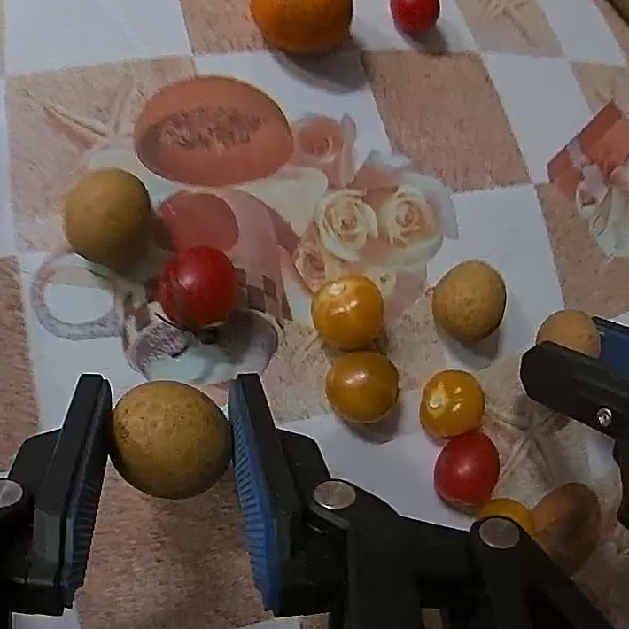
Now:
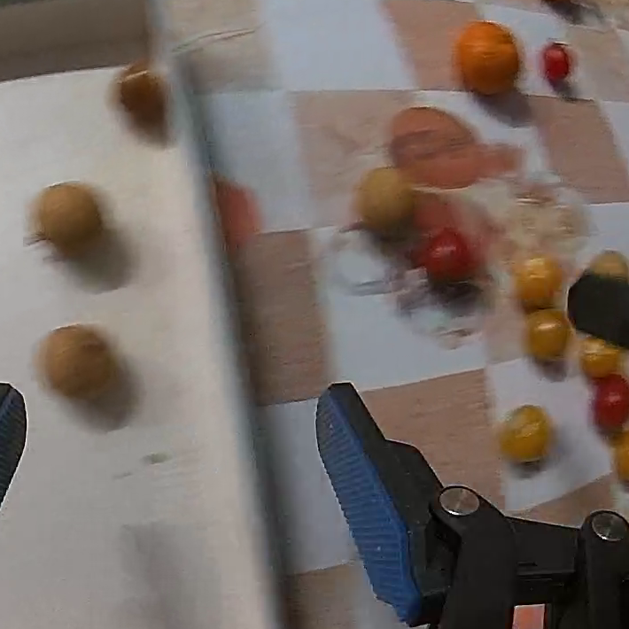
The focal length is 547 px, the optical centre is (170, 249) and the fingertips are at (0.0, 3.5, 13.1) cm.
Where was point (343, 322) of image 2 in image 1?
[50, 375]
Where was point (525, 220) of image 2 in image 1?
[344, 221]
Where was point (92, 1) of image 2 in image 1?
out of view
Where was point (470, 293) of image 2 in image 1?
[244, 332]
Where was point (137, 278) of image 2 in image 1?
out of view
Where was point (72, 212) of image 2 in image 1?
out of view
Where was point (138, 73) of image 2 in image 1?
out of view
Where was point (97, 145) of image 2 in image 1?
out of view
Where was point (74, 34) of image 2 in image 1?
out of view
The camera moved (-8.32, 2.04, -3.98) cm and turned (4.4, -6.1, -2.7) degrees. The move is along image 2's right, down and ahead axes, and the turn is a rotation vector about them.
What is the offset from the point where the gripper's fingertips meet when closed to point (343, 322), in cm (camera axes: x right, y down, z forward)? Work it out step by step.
In image 1: (50, 375)
Lens distortion: small
Without the rotation = (50, 375) rotated by (-4.4, 6.1, 2.7) degrees = (101, 413)
Parallax in x = 101 - 343 = -242 px
Pixels from centre = 101 - 170 = -69 px
Depth = (focal length × move right - pixels from centre × move ahead) / parallax = (547 × (-8.32) - (-69) × (-3.98)) / (-242) = (-4551.04 - 274.62) / (-242) = -4825.66 / (-242) = 19.9 cm
Right of the camera ≈ 6.6 cm
Down from the camera ≈ 2.7 cm
From the fingertips = (right, down, depth) - fingertips = (6.6, 2.7, 19.9) - (0.0, 3.5, 13.1) = (6.6, -0.8, 6.8) cm
Between the fingers? no
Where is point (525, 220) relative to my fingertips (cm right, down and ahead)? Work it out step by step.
In image 1: (344, 221)
Lens distortion: too large to triangulate
Depth by eye ≈ 20.7 cm
Right of the camera ≈ 15.9 cm
Down from the camera ≈ -1.3 cm
From the fingertips = (right, down, depth) - fingertips = (15.9, -1.3, 20.7) - (0.0, 3.5, 13.1) = (15.9, -4.8, 7.6) cm
Between the fingers? no
